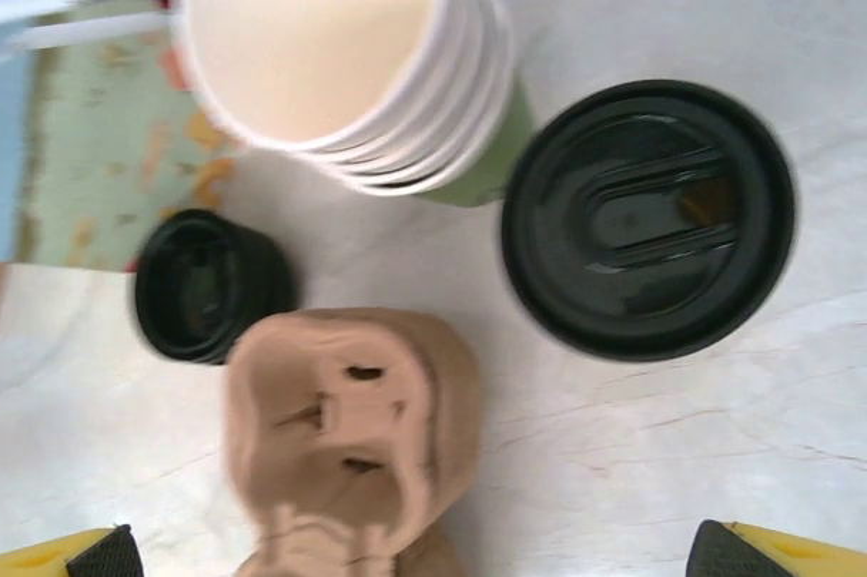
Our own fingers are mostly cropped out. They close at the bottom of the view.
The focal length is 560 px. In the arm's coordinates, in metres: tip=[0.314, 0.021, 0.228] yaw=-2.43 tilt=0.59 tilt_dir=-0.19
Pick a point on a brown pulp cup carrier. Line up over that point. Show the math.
Brown pulp cup carrier: at (351, 445)
Where the gripper would land: (573, 405)
Gap right in the picture ~ -0.101 m
Gap up in the picture ~ -0.016 m
Picture right, in the arm's axes = (cos(yaw), sin(yaw)) = (cos(-2.43), sin(-2.43)) = (-0.757, -0.653)
Picture up, in the arm's axes = (-sin(yaw), cos(yaw)) = (0.653, -0.757)
Move = gap right * picture right + gap up * picture up = -0.101 * (-0.757, -0.653) + (-0.016) * (0.653, -0.757) = (0.066, 0.078) m
Target = tip + move = (0.314, 0.021) + (0.066, 0.078) = (0.380, 0.099) m
Length of the move = sqrt(0.066**2 + 0.078**2) = 0.102 m
Lined up already (within 0.02 m)? 0.102 >= 0.02, so no
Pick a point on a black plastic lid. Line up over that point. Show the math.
Black plastic lid: at (649, 207)
Where the gripper would land: (573, 405)
Gap right in the picture ~ 0.038 m
Gap up in the picture ~ 0.074 m
Picture right, in the arm's axes = (cos(yaw), sin(yaw)) = (cos(-2.43), sin(-2.43)) = (-0.757, -0.653)
Picture up, in the arm's axes = (-sin(yaw), cos(yaw)) = (0.653, -0.757)
Move = gap right * picture right + gap up * picture up = 0.038 * (-0.757, -0.653) + 0.074 * (0.653, -0.757) = (0.020, -0.081) m
Target = tip + move = (0.314, 0.021) + (0.020, -0.081) = (0.334, -0.060) m
Length of the move = sqrt(0.020**2 + (-0.081)**2) = 0.083 m
Lined up already (within 0.02 m)? 0.083 >= 0.02, so no
